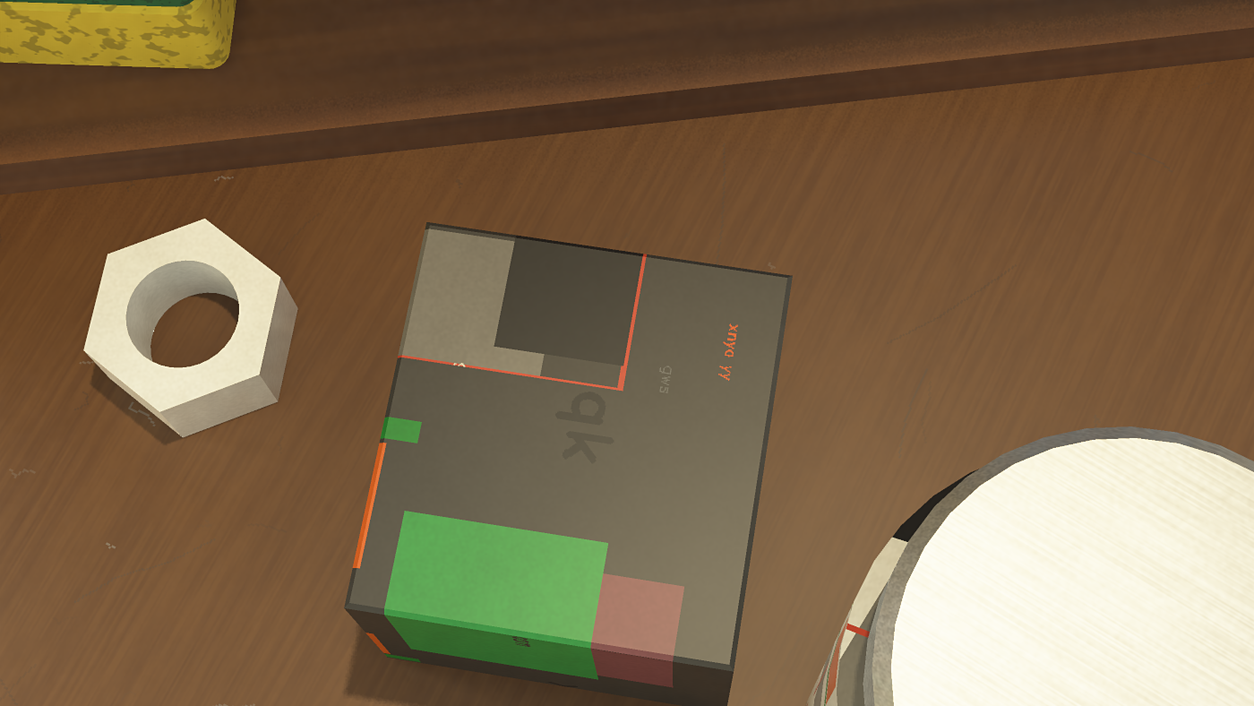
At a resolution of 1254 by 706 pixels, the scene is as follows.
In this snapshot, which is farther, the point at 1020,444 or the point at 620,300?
the point at 1020,444

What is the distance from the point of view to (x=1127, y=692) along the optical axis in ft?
0.720

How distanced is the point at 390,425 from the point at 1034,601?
117 mm

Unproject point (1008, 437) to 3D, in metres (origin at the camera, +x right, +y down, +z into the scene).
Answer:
(0.070, 0.015, 0.350)

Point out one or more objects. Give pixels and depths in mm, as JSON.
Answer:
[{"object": "nut", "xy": [168, 281], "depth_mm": 353}]

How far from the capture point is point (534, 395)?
30.3cm

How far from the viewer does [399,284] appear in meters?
0.362

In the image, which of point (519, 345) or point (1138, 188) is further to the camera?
point (1138, 188)

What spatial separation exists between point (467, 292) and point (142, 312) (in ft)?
0.250

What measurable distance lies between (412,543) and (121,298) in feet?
0.276

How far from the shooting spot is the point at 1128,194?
0.364 metres

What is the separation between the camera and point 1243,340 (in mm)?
354

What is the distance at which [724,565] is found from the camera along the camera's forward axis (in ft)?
0.965

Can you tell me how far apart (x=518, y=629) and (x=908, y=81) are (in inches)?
5.45

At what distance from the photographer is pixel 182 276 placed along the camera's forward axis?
0.353 meters

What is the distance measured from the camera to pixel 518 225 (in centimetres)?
36.5

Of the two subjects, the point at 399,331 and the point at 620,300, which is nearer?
the point at 620,300

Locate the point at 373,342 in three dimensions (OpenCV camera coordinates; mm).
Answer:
(-47, -2, 358)
